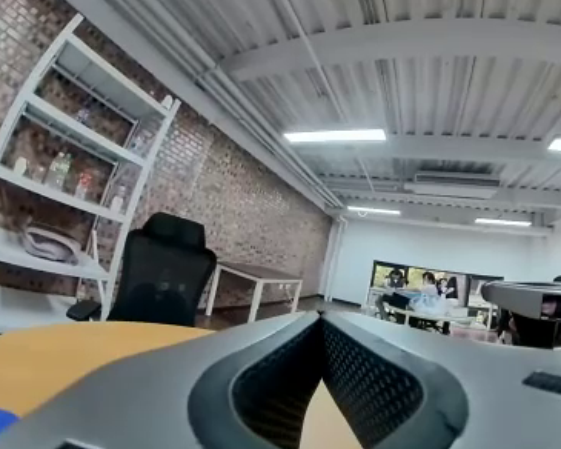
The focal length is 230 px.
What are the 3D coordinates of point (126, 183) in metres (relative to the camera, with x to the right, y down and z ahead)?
(-1.385, -0.325, 1.939)

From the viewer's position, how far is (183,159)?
244.5cm

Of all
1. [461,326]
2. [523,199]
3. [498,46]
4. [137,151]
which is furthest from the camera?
[461,326]

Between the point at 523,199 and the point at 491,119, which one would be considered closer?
the point at 491,119

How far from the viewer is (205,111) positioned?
2.49 metres

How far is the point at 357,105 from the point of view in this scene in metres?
2.36

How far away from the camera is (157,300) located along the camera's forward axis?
1.14 m

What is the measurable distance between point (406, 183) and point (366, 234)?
2.14 meters

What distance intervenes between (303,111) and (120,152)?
2232 mm

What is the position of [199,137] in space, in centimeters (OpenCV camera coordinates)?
(-96.3, -97.3, 255.3)

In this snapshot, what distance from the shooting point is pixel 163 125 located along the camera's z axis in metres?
1.57

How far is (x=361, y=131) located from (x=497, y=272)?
468.6cm

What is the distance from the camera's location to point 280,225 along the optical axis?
426.9 cm

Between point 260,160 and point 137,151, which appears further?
point 260,160

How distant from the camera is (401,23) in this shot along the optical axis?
1.17 m

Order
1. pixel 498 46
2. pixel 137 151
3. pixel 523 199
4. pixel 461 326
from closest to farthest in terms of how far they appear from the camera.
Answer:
pixel 498 46, pixel 137 151, pixel 523 199, pixel 461 326

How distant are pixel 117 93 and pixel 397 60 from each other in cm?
228.4

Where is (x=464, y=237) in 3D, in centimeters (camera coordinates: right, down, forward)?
(400.4, 41.0, 416.9)

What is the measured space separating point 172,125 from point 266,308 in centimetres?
310.9

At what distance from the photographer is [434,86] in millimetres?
1681

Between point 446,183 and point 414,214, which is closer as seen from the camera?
point 446,183

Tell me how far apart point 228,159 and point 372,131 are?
6.185ft

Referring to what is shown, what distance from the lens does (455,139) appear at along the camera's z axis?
2232 mm
